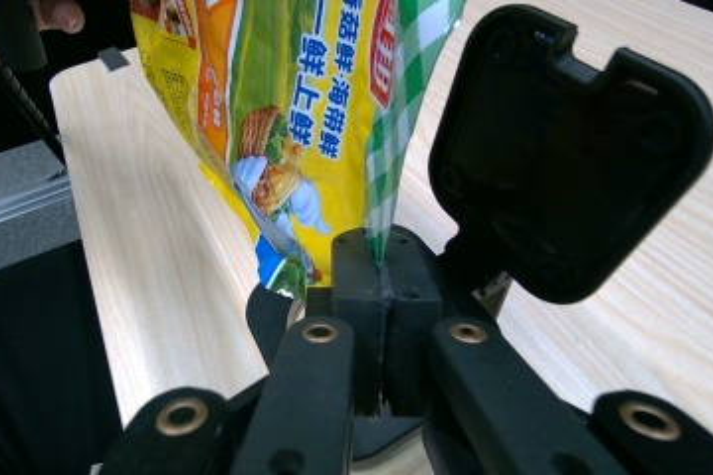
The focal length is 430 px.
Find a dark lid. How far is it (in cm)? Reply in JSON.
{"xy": [573, 147], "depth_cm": 11.5}
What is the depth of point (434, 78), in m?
0.382
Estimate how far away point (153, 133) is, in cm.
36.3
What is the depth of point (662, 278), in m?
0.243
